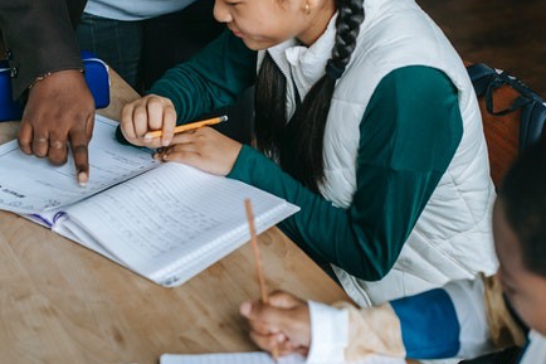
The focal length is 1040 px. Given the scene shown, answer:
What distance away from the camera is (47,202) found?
1.45 metres

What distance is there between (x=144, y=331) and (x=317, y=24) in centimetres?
57

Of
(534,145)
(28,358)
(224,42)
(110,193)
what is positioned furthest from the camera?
(224,42)

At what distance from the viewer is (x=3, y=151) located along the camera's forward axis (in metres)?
1.59

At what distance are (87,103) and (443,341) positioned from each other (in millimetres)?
693

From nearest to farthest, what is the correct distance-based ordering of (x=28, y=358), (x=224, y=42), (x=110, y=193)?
(x=28, y=358)
(x=110, y=193)
(x=224, y=42)

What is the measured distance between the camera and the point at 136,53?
2.14m

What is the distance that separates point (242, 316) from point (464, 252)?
0.51 meters

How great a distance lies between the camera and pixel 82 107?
1.59m

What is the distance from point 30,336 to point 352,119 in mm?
561

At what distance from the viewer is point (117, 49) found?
211 cm

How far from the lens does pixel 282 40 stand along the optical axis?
155 centimetres

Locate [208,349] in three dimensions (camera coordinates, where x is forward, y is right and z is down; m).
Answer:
(1.19, -0.07, 0.19)

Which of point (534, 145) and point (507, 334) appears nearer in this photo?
point (534, 145)

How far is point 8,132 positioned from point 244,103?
23.6 inches

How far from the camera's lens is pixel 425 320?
47.8 inches

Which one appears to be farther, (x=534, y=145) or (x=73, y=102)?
(x=73, y=102)

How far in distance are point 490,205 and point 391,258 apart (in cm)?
25

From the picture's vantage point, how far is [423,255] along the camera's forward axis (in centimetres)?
163

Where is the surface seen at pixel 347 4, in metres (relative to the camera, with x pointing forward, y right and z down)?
(1.51, 0.11, -0.26)

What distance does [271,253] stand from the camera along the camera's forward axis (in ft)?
4.48

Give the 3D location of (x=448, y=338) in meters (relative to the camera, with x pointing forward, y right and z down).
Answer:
(1.21, 0.21, 0.18)

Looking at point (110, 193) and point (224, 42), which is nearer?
point (110, 193)
